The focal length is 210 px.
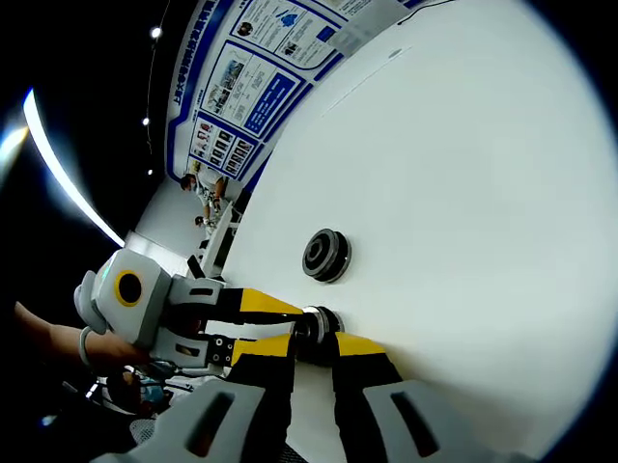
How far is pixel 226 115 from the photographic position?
2192 mm

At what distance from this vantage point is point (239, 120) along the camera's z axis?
2.262 meters

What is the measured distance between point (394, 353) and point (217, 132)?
3.227 m

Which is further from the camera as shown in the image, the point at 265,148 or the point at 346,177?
the point at 265,148

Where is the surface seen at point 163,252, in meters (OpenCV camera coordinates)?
(-3.026, 0.280, 3.361)

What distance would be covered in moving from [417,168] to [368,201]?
0.051 meters

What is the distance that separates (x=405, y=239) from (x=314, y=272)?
7.2 cm

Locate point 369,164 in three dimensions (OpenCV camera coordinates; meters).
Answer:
(0.056, -0.074, 0.190)

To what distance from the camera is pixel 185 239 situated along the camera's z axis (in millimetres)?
3627

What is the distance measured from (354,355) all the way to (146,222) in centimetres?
480.1

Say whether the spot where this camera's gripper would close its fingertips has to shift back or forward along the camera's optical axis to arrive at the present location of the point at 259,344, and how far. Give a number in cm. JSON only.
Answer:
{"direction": "back", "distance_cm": 3.5}

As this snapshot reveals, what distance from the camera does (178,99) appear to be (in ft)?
6.258

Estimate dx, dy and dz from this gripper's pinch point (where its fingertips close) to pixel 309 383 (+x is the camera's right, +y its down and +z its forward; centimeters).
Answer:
(-0.6, 4.7, 0.1)

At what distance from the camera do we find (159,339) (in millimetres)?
116

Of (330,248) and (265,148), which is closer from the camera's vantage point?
(330,248)

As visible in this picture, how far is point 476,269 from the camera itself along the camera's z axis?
0.074 metres

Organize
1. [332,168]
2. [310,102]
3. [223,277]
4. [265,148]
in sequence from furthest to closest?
[265,148]
[310,102]
[223,277]
[332,168]

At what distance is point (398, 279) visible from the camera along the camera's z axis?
112 mm

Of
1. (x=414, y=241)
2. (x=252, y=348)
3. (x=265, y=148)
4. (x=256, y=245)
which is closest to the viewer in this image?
(x=252, y=348)

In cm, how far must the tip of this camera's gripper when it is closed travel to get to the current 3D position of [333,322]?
1.2

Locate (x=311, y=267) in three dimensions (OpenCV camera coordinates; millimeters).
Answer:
(-1, 23, 162)

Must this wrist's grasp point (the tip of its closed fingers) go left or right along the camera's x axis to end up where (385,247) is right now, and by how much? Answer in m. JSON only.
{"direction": "right", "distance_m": 0.045}

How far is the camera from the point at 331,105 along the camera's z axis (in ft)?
1.402

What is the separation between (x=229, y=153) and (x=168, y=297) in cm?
328.3

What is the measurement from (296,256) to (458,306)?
0.180 meters

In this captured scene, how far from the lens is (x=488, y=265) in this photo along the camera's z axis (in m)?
0.069

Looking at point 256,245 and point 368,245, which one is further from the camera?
point 256,245
